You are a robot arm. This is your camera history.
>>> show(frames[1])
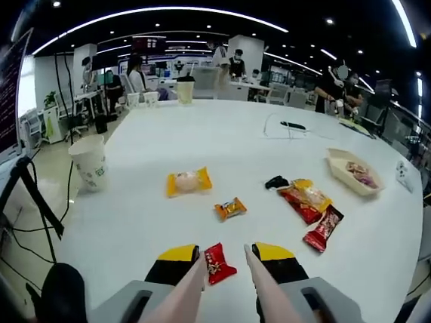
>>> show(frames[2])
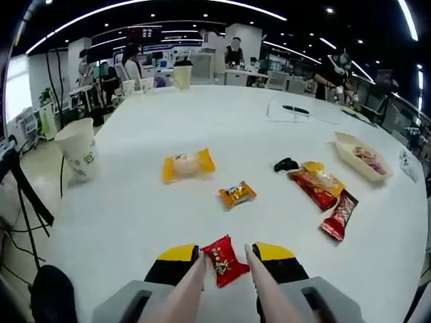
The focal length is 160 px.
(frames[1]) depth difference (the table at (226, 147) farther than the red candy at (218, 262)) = 0.246 m.
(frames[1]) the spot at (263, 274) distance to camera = 0.059 m.
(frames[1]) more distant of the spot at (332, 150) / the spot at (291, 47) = The spot at (291, 47).
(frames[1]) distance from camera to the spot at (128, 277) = 0.120 m.
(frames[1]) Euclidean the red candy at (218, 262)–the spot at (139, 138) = 0.384 m.
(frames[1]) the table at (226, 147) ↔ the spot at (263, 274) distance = 0.342 m.
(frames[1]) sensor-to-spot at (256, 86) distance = 2.915 m.
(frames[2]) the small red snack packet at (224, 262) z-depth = 0.117 m.
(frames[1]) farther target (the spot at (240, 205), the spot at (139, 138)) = The spot at (139, 138).
